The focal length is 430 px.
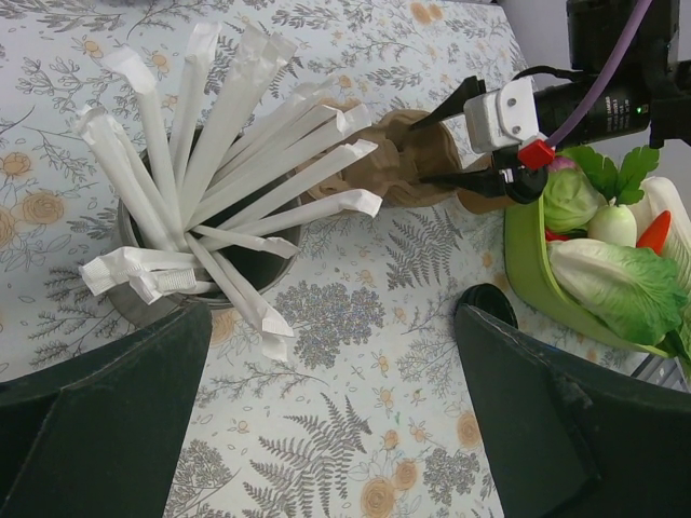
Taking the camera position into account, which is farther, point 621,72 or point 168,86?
point 168,86

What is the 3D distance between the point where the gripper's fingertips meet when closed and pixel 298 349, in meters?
0.27

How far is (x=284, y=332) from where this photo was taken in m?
0.18

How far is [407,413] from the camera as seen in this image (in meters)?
0.46

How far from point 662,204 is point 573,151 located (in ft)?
0.51

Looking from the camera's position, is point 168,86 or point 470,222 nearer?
point 168,86

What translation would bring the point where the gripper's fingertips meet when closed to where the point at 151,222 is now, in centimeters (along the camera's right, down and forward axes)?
(-9.8, -3.9, 7.7)

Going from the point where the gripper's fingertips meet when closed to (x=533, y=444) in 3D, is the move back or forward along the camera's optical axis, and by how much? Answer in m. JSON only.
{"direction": "back", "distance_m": 0.057}

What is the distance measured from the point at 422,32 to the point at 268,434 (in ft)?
2.00

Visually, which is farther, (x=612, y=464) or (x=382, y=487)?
(x=382, y=487)

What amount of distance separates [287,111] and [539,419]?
0.19 metres

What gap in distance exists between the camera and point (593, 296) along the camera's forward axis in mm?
510

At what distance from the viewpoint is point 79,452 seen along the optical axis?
0.247 ft

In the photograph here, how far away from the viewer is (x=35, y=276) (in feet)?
1.03

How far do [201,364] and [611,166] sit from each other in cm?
57.8

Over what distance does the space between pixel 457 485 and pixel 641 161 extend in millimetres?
433

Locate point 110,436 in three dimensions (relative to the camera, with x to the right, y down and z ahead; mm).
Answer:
(-46, 35, 86)

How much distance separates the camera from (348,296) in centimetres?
45.6

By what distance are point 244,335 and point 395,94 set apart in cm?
39.1

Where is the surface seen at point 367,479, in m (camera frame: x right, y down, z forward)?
(0.030, 0.213, 0.413)

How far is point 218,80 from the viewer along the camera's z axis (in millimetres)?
441

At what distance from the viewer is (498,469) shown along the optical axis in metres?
0.11

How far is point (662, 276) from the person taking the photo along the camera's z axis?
0.52m

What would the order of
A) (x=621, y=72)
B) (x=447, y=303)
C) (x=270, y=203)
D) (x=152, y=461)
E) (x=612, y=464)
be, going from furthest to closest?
(x=447, y=303) > (x=621, y=72) > (x=270, y=203) > (x=152, y=461) > (x=612, y=464)

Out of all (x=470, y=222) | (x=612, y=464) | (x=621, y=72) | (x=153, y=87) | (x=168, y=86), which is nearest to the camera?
(x=612, y=464)

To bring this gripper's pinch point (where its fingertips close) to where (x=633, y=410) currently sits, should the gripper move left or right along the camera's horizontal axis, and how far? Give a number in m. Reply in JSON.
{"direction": "right", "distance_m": 0.045}

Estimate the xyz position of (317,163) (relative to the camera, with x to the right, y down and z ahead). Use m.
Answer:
(-0.011, -0.058, 0.247)
